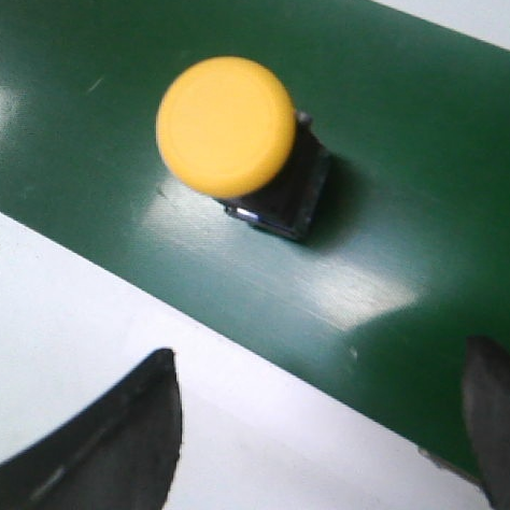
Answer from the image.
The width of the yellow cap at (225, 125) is 3.4 centimetres.
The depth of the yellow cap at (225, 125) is 12.6 centimetres.
